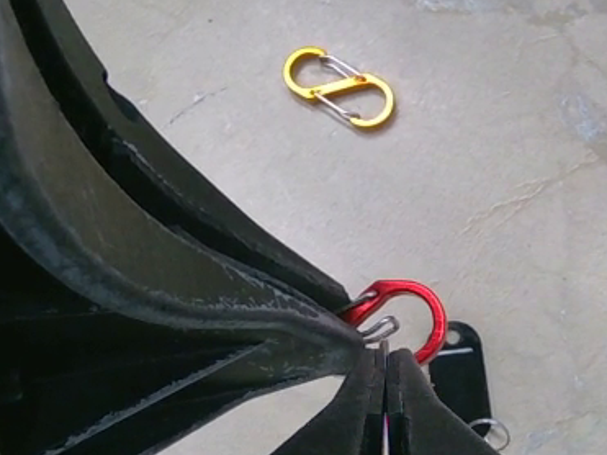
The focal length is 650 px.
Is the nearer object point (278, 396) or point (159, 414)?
point (159, 414)

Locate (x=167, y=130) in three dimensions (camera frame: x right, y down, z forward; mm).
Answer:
(-58, -42, 298)

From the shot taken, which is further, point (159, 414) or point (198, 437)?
point (198, 437)

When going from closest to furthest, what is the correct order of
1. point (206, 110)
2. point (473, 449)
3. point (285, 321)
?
1. point (473, 449)
2. point (285, 321)
3. point (206, 110)

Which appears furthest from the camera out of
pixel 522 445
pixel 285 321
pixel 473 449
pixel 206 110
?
pixel 206 110

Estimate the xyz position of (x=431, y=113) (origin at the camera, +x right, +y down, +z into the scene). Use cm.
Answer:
(5.4, -4.8, 27.3)

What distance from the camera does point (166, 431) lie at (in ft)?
0.43

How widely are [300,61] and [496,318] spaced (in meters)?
0.14

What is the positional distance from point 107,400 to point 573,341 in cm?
18.9

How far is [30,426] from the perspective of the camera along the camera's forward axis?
0.348 ft

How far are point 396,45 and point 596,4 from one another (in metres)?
0.09

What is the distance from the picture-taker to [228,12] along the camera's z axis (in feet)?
1.00

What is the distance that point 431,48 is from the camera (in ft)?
0.92

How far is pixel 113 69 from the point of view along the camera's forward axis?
31.0 centimetres

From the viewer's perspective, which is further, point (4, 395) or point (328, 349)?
point (328, 349)

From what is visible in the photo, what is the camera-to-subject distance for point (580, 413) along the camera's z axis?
0.764 ft

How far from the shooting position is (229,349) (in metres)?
0.12

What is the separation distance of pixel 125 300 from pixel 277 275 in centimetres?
5.3

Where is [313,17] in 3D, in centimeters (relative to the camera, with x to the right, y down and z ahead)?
(0.5, -9.2, 29.4)

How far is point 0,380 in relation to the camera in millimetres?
97

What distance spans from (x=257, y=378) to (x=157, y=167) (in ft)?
0.19

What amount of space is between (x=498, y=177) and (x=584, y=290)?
5.8 centimetres

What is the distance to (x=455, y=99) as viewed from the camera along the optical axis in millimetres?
272
